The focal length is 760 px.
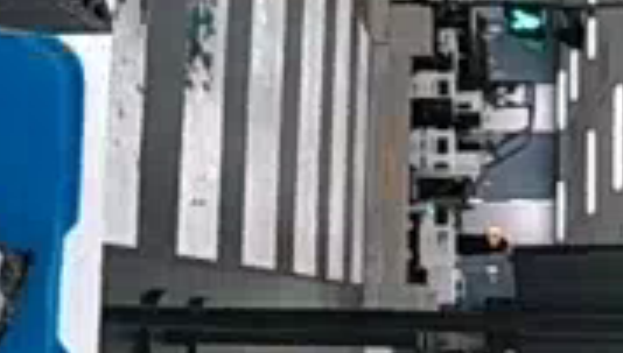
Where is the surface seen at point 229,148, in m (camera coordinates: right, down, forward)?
(-0.343, -0.113, 3.349)

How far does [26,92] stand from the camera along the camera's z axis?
53.5 centimetres

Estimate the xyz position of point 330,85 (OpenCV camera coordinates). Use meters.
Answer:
(0.148, -0.616, 5.328)

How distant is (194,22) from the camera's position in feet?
9.803

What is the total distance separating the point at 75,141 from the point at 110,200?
72.61 inches

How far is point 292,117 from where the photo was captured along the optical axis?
4316mm

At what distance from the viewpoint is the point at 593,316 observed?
5.193ft

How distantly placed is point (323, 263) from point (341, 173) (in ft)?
2.836

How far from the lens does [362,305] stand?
6.723 m

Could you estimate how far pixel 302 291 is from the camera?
180.15 inches

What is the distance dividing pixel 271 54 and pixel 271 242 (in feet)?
3.165

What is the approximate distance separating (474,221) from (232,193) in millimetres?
5290

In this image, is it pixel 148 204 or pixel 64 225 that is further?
pixel 148 204

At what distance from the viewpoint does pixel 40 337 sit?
51.0 centimetres

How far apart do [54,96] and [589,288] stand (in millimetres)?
1396

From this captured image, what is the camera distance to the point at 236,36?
3.459m

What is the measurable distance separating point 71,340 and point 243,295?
2.882 metres

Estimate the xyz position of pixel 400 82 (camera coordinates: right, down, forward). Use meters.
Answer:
(0.924, -0.947, 7.780)

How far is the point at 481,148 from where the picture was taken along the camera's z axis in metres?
8.181
